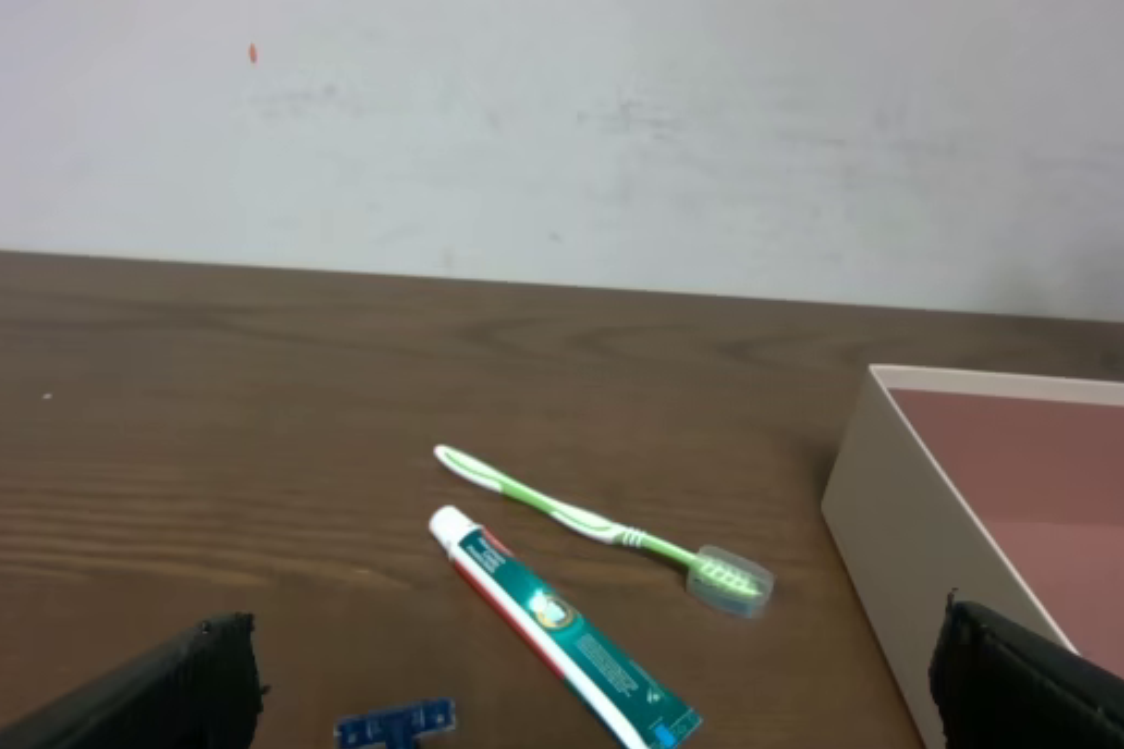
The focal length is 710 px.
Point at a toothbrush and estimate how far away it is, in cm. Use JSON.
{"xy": [730, 580], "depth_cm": 31.7}
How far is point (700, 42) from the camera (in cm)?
51.5
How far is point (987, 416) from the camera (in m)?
0.363
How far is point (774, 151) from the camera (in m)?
0.562
